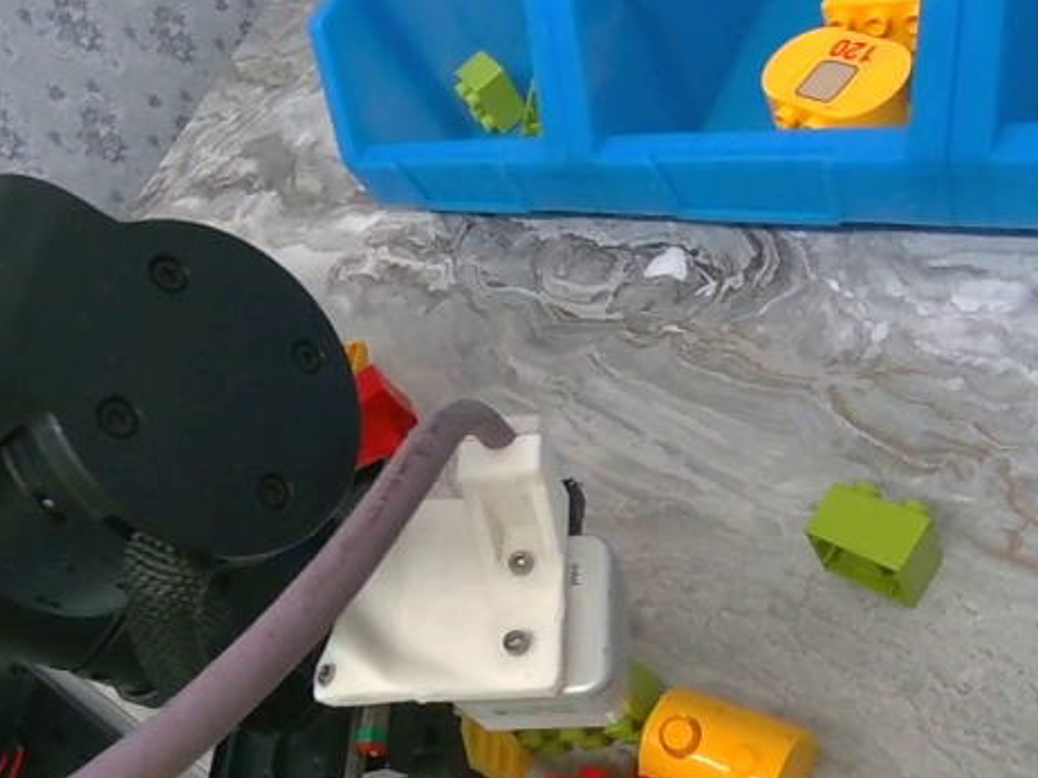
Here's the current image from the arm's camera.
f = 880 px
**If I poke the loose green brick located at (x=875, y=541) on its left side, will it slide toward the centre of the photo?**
no

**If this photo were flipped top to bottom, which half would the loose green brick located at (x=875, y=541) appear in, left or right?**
right

